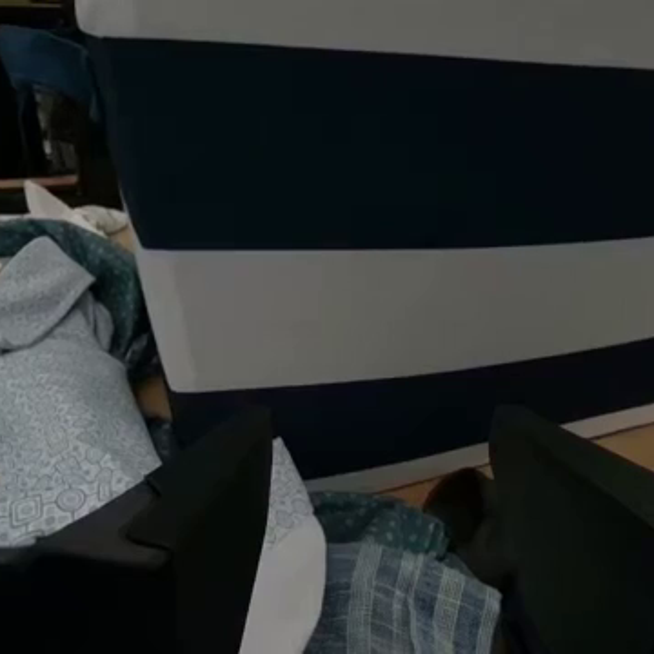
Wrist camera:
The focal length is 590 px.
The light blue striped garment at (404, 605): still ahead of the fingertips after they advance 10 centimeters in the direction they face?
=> No
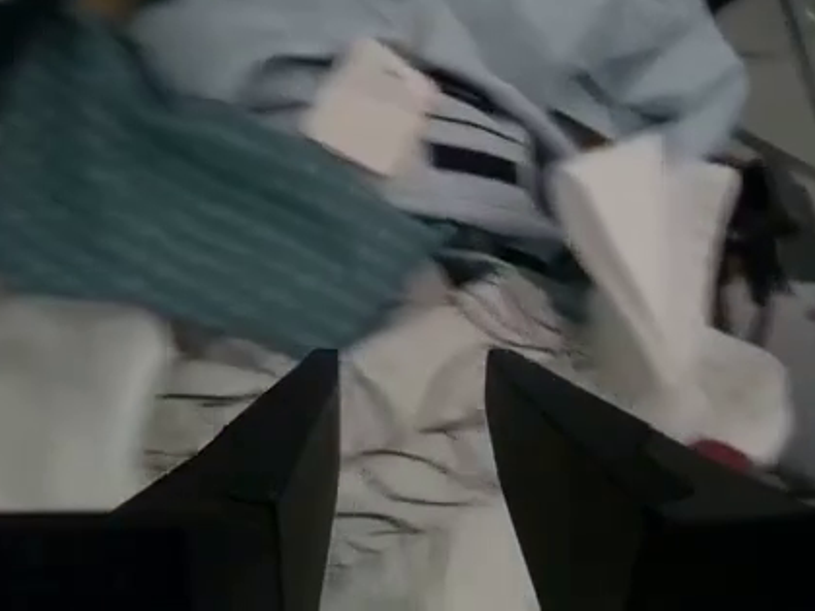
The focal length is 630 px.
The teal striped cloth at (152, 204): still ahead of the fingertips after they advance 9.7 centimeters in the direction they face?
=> No
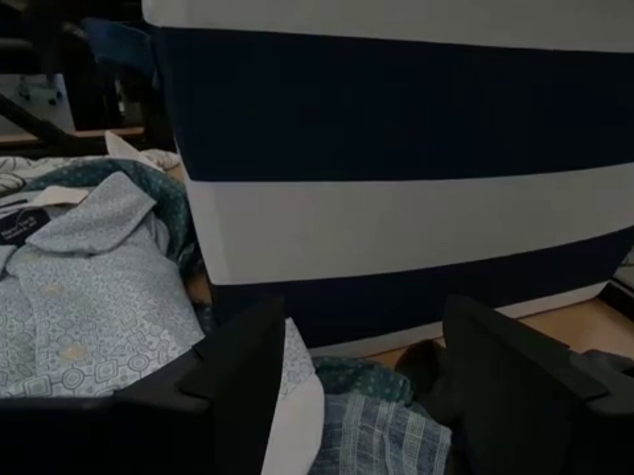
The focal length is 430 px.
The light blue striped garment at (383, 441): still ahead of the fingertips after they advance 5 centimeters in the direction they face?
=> Yes
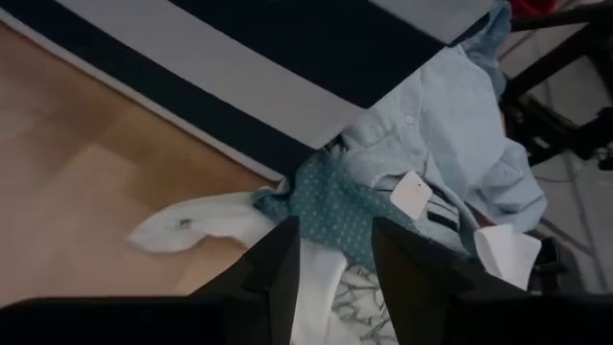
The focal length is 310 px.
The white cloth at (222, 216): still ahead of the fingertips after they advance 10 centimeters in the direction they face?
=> Yes
